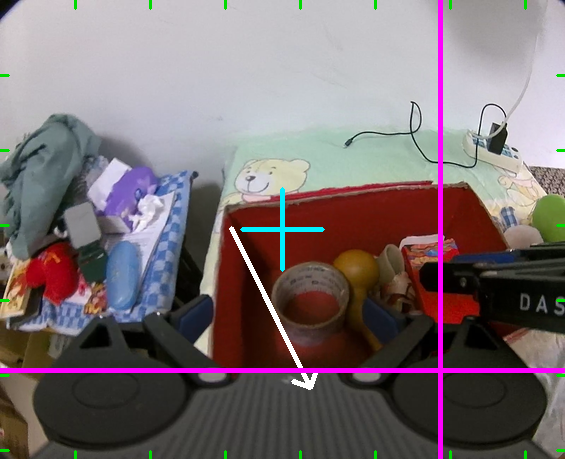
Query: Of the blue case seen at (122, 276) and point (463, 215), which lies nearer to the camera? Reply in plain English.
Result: point (463, 215)
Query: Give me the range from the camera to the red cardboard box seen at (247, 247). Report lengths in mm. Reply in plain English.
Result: Its depth is about 320 millimeters.
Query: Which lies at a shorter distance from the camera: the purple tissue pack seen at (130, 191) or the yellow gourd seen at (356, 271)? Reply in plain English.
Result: Pretty sure it's the yellow gourd.
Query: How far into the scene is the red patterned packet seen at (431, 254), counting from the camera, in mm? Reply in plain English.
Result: That's 307 millimeters.
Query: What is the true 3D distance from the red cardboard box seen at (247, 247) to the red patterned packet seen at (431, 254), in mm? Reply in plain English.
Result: My estimate is 234 millimeters.
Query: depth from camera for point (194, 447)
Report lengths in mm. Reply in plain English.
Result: Roughly 35 millimeters from the viewpoint.
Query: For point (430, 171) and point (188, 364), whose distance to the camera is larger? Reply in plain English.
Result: It would be point (430, 171).
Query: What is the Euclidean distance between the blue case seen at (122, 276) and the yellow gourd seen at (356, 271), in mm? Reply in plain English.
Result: My estimate is 358 millimeters.
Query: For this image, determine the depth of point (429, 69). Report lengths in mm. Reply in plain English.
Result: The camera is 435 millimeters from point (429, 69).
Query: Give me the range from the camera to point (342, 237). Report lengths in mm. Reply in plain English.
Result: Depth: 319 millimeters.
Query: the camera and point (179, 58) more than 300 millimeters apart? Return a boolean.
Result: true
